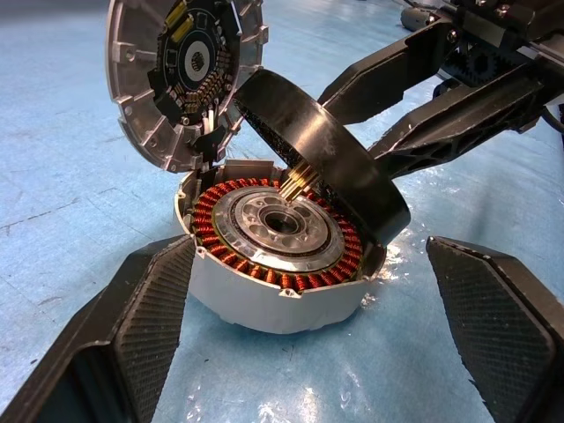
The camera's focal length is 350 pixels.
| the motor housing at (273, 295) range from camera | 0.119 m |
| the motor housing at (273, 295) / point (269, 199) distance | 0.051 m |
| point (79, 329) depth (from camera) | 0.060 m |
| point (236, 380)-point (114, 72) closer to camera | point (114, 72) |
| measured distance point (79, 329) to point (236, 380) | 0.081 m |
